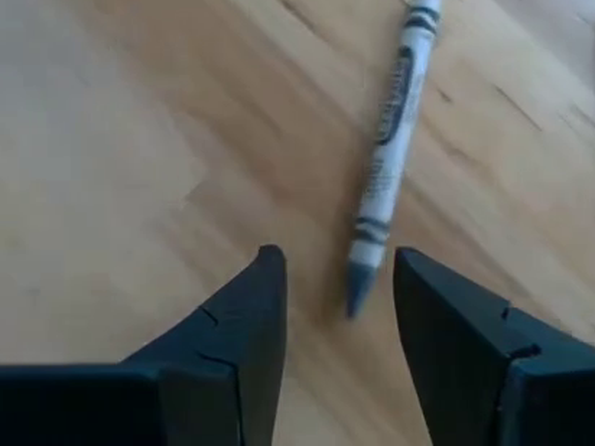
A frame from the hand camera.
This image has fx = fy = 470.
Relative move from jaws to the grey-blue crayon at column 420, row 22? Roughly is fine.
Right by 2 cm, up by 5 cm, forward by 4 cm.

